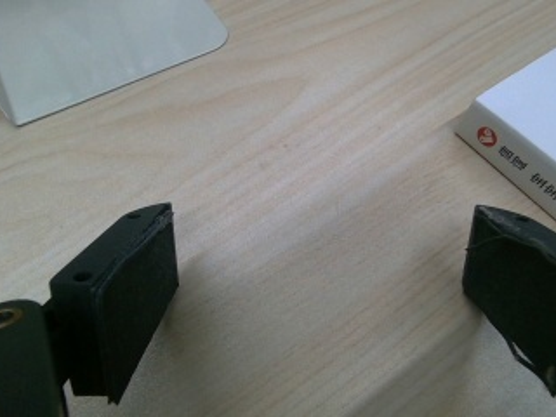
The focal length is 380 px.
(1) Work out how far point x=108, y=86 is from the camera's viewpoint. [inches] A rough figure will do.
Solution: 5 inches
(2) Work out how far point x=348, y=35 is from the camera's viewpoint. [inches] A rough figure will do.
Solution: 6 inches
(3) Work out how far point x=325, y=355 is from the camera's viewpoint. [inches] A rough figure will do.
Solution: 4 inches
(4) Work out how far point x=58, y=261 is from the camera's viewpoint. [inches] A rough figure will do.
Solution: 4 inches
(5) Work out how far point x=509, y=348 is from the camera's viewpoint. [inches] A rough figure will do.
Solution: 4 inches
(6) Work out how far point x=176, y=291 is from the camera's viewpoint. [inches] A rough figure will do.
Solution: 4 inches
